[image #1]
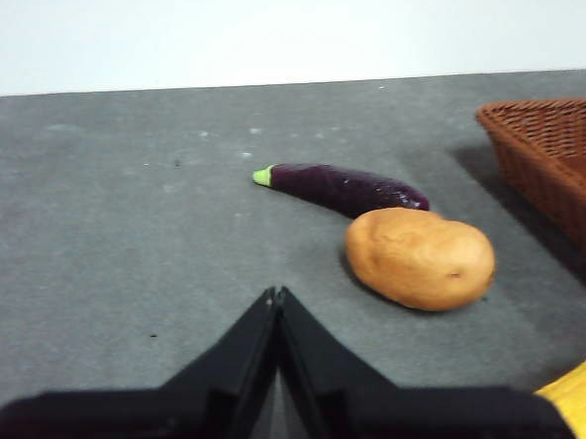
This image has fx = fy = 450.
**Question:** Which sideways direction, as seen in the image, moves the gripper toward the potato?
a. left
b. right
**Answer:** b.

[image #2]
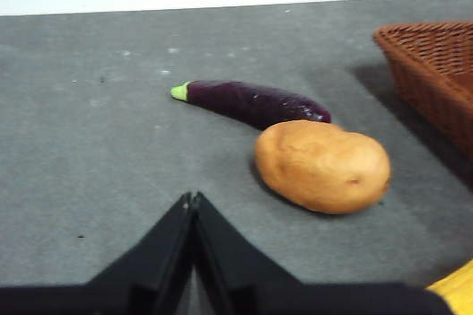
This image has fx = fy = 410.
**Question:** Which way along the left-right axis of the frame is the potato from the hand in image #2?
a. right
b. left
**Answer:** a.

